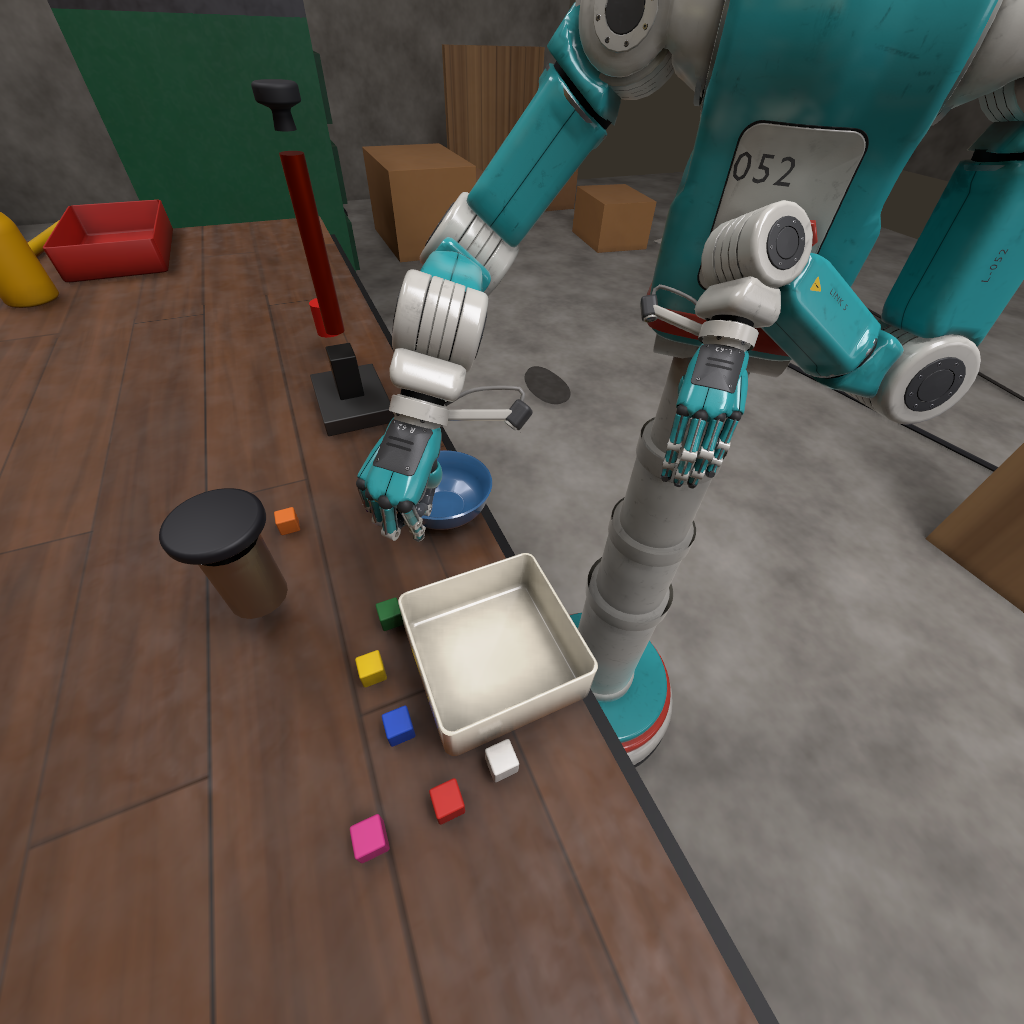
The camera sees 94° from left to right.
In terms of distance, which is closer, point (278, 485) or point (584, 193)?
point (278, 485)

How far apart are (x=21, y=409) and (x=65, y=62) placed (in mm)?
4572

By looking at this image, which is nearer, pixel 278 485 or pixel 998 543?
pixel 278 485

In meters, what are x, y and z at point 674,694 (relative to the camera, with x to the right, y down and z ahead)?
(0.449, 0.504, 1.313)

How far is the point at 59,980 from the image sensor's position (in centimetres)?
30.3

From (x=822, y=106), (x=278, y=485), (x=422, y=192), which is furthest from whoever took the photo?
(x=422, y=192)

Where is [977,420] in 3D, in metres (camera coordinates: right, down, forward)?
(2.242, -0.441, 2.288)

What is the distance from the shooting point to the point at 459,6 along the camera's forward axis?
3900 mm

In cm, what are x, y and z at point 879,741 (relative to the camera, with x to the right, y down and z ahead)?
(96.2, 60.1, 124.4)

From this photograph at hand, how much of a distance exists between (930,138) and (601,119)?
28.638ft

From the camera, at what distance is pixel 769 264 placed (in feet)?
1.152

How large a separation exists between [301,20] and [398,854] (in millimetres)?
2649

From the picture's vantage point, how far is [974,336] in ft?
1.316

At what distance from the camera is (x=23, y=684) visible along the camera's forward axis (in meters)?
0.430

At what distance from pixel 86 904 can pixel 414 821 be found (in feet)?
0.736

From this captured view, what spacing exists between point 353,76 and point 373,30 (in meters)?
0.345

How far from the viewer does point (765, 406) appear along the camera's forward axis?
231.2cm

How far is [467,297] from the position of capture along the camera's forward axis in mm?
325

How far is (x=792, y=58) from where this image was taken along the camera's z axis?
0.324 metres

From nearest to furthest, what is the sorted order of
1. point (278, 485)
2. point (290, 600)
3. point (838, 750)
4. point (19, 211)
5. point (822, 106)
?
1. point (822, 106)
2. point (290, 600)
3. point (278, 485)
4. point (838, 750)
5. point (19, 211)

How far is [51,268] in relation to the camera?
1.072m

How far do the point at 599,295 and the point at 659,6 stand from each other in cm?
304.9

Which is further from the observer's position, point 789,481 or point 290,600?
point 789,481
